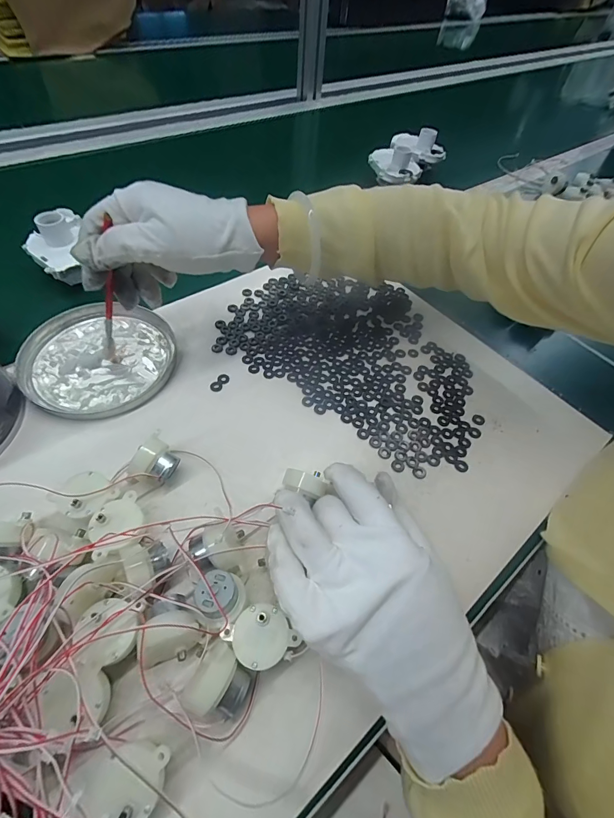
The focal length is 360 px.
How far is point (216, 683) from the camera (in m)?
0.192
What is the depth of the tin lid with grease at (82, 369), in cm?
33.3
